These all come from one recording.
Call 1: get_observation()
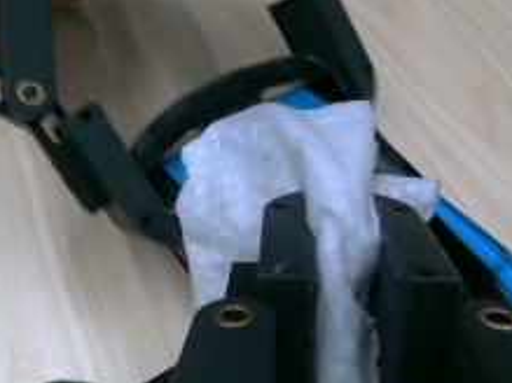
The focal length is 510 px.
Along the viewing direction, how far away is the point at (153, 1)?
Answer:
around 22.2 cm
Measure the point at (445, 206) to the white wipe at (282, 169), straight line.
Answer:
around 5.1 cm
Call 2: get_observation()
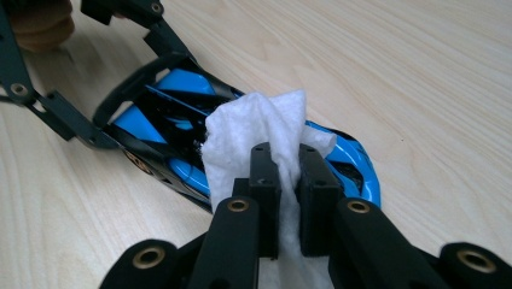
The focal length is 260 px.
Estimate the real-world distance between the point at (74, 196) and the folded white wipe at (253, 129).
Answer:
around 11.6 cm
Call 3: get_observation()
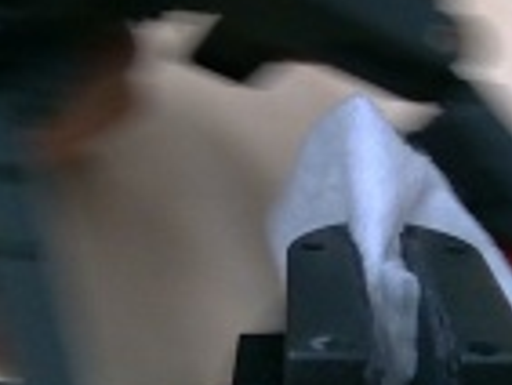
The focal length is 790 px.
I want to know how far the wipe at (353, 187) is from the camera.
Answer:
around 9.3 cm
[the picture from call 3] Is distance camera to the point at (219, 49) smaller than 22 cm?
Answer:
yep
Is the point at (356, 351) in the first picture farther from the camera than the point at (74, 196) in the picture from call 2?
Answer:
nope
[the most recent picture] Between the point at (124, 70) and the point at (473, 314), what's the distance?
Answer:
around 9.4 cm
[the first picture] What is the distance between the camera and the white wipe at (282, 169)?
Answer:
around 9.2 cm
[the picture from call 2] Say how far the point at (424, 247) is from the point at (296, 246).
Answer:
around 8.6 cm
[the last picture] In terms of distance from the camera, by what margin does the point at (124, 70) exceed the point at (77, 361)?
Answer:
around 5.1 cm
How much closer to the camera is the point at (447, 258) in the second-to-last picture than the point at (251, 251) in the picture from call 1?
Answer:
3.6 cm
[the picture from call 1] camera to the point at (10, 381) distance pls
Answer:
around 12.8 cm
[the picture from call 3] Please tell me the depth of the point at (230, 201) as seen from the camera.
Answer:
around 19.1 cm
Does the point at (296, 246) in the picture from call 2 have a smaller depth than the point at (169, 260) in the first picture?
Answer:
yep
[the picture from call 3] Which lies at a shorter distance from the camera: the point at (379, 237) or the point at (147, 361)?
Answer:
the point at (379, 237)
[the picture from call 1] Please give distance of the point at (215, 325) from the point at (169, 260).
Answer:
around 8.8 cm
